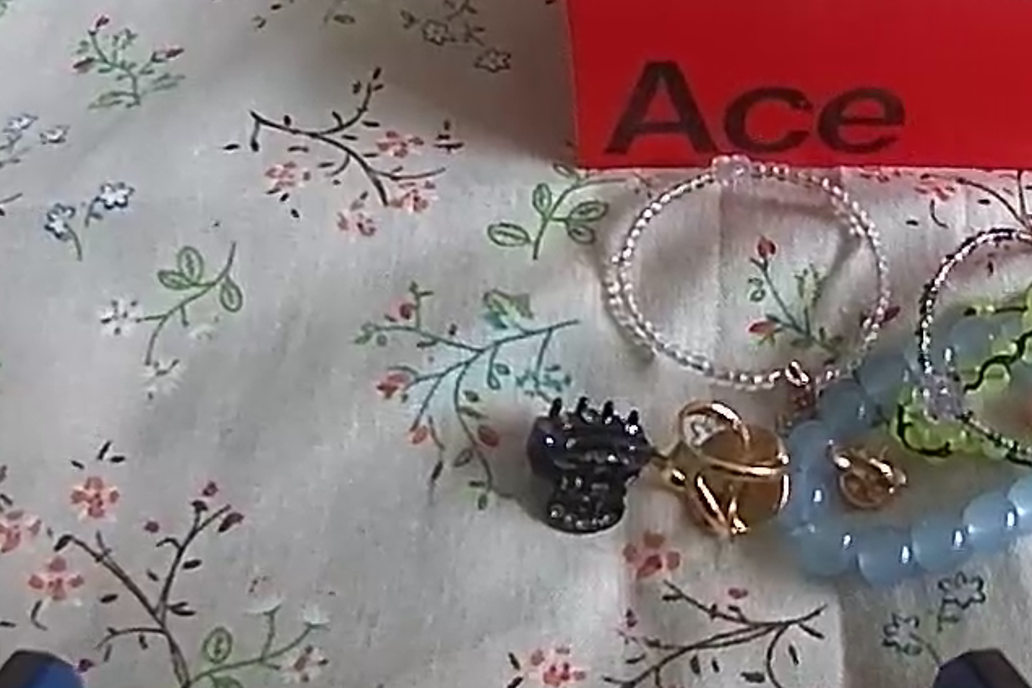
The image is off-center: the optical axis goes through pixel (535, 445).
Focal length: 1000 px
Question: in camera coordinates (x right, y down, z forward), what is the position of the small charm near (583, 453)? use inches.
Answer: (0.6, 0.5, 7.4)

